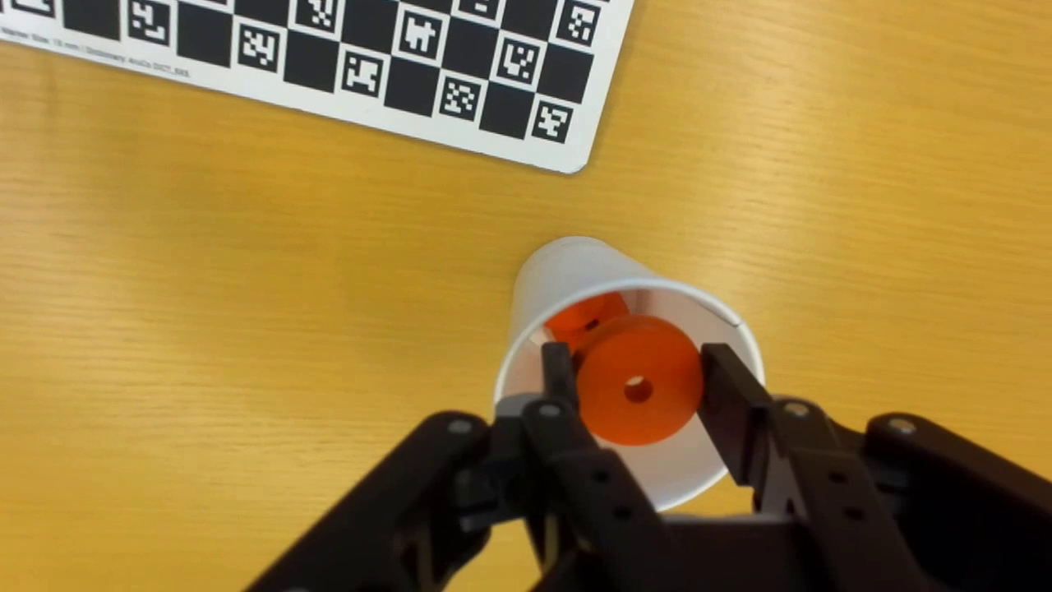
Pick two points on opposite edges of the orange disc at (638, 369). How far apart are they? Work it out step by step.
Actual span ≈ 3.7 cm
Edge pixels: (633, 315), (645, 445)
Span in pixels = sqrt((645 - 633)^2 + (445 - 315)^2) = 131 px
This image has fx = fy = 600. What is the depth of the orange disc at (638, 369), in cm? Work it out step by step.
Distance = focal length * actual span / span in pixels = 600 * 3.7 / 131 = 16.9 cm
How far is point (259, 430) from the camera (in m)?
0.306
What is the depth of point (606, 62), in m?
0.250
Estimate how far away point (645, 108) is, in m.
0.267
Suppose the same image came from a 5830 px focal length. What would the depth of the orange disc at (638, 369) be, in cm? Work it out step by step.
Distance = focal length * actual span / span in pixels = 5830 * 3.7 / 131 = 164.7 cm
